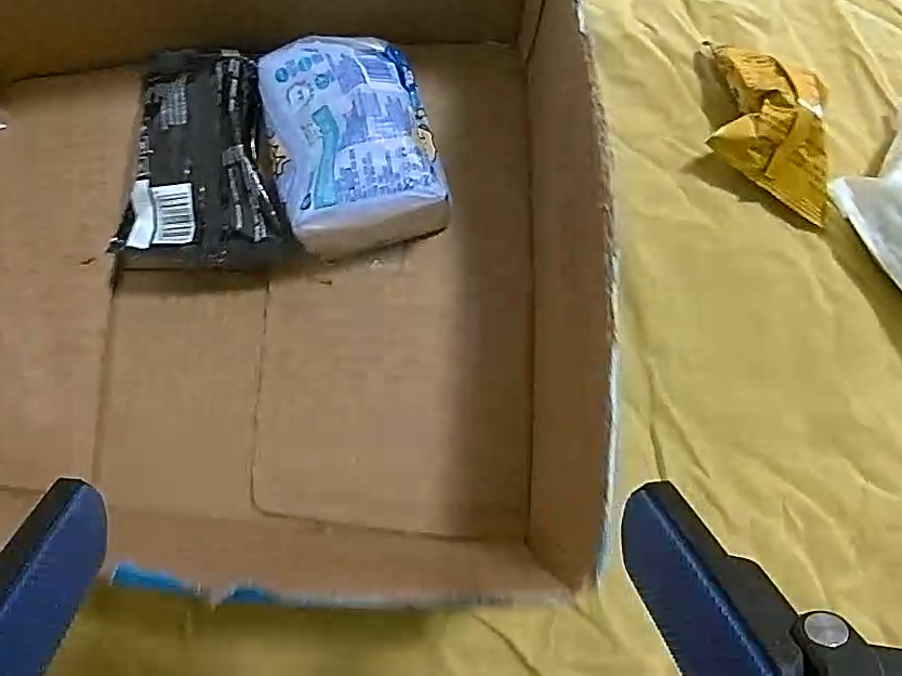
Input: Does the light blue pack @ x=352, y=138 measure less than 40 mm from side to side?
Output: No.
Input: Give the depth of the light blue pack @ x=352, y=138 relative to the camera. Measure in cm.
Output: Roughly 27.0 cm.
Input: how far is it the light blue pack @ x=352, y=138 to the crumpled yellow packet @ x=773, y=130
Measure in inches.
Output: Roughly 7.9 in.
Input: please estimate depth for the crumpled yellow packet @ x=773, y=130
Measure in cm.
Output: Roughly 26.7 cm.
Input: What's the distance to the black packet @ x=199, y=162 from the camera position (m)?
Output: Roughly 0.301 m.
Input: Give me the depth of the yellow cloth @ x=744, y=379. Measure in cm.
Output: Roughly 27.3 cm.
